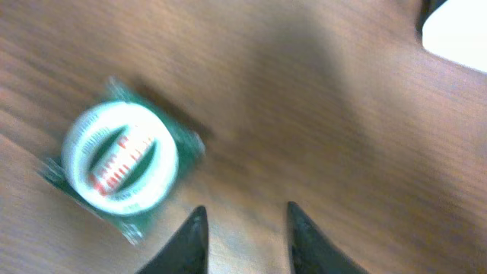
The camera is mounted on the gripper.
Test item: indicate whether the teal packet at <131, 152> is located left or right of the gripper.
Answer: Left.
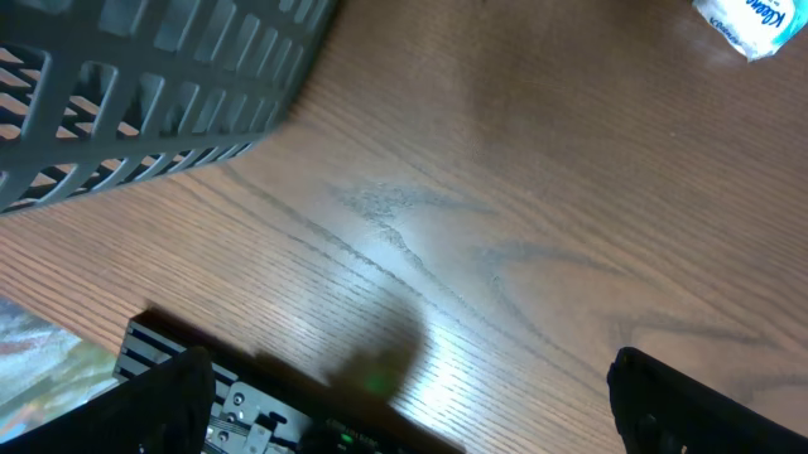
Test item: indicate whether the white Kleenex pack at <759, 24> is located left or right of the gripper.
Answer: Right.
